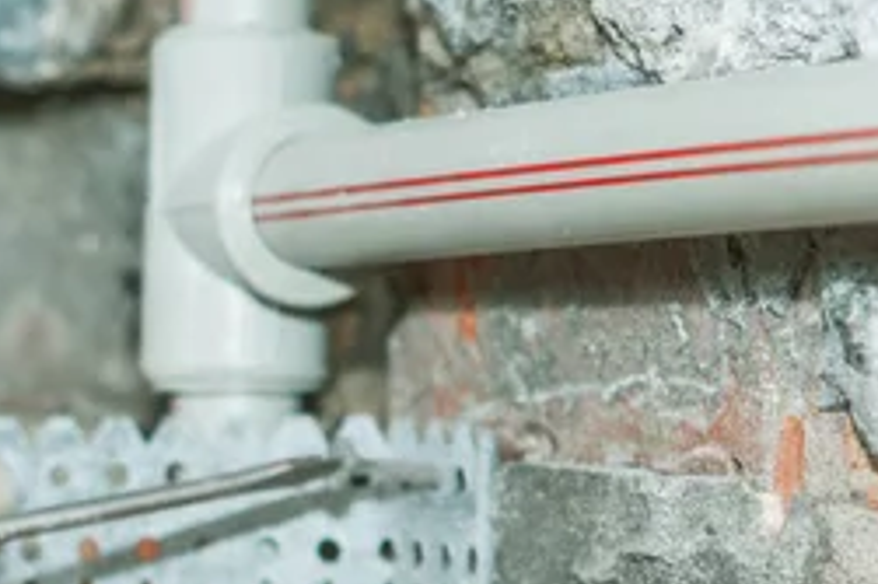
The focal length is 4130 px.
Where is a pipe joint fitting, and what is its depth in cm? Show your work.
Location: (197, 271)
Edges: (225, 393), (232, 29)
Size in pixels = √((232 − 225)² + (393 − 29)²) = 364 px
Actual size ≈ 6.1 cm
Distance = focal length × actual size ÷ size in pixels = 4130 × 6.1 ÷ 364 = 69.2 cm
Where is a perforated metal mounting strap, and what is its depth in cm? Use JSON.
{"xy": [106, 459], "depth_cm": 68.8}
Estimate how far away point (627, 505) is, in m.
0.640
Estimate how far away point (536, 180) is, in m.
0.596
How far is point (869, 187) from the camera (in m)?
0.548
